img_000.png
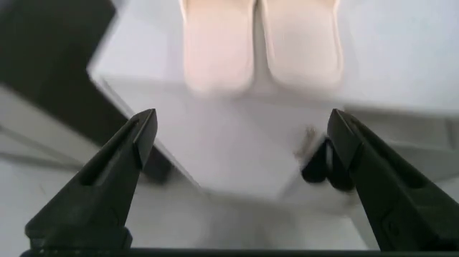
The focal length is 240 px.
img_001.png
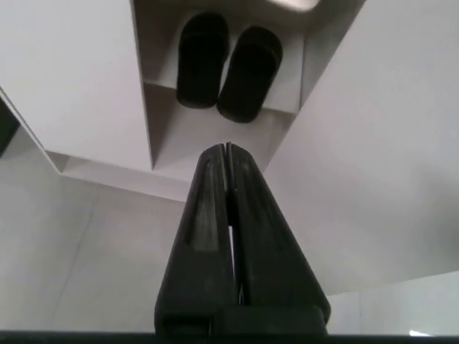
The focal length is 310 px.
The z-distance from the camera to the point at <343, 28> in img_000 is 304 mm.
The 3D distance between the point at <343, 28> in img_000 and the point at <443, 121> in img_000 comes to 159 mm.
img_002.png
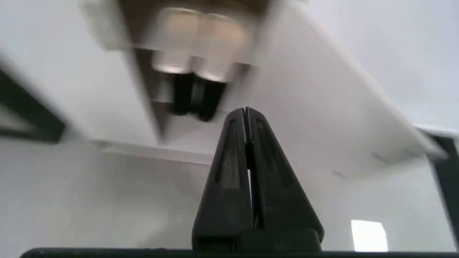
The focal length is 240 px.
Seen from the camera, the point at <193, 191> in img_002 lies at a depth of 906 mm.
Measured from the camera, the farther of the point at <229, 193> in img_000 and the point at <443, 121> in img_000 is the point at <229, 193> in img_000.
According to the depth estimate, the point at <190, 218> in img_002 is 859 mm from the camera.
